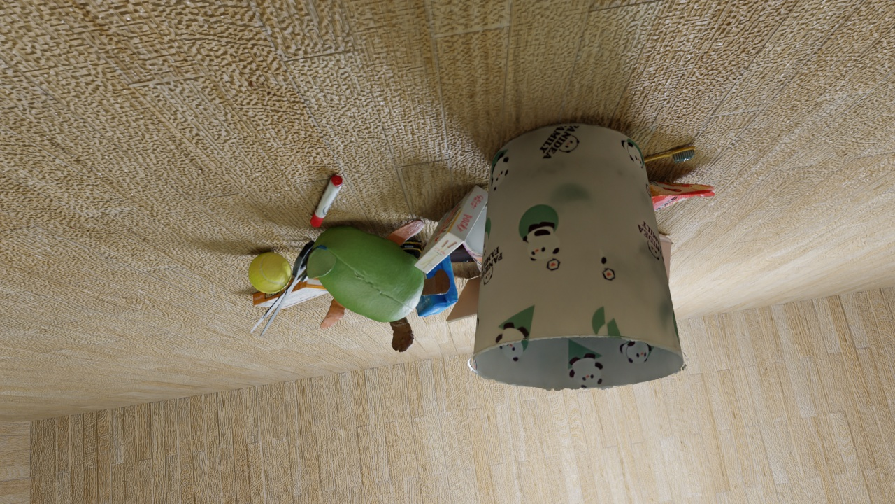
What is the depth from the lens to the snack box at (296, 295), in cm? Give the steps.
Opposite edges: (253, 305), (323, 286)
Physical size parallel to the image plane ≈ 14.0 cm
Apparent size = √((323 - 253)² + (305 - 286)²) = 73 px
Focal length ≈ 640 px
Distance from the camera = focal length × physical size / apparent size = 640 × 14.0 / 73 = 122.7 cm
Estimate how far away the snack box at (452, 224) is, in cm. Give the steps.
Opposite edges: (474, 186), (428, 273)
Physical size parallel to the image plane ≈ 13.8 cm
Apparent size = √((474 - 428)² + (273 - 186)²) = 98 px
Distance from the camera = focal length × physical size / apparent size = 640 × 13.8 / 98 = 90.1 cm
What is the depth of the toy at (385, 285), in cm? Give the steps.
Opposite edges: (307, 275), (447, 275)
Physical size parallel to the image plane ≈ 21.3 cm
Apparent size = 447 - 307 = 140 px
Distance from the camera = focal length × physical size / apparent size = 640 × 21.3 / 140 = 97.4 cm
